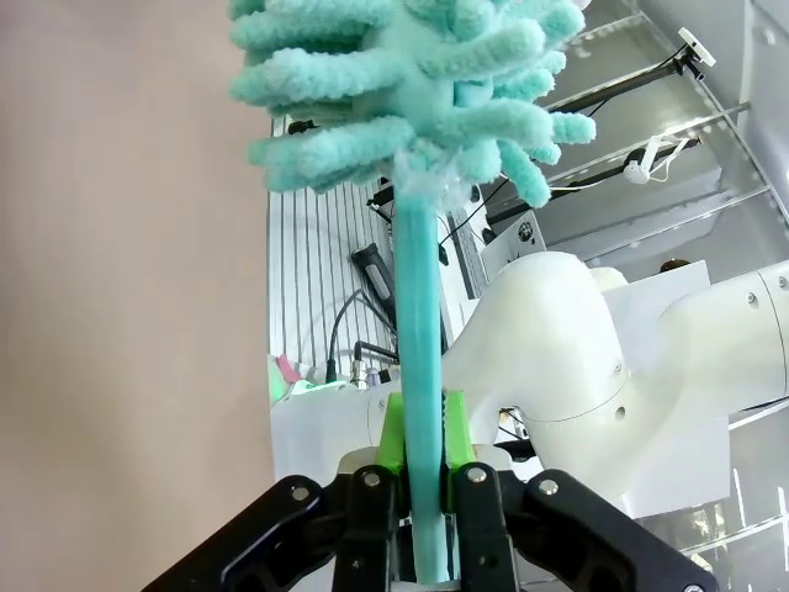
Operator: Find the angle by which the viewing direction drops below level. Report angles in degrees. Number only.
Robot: 24
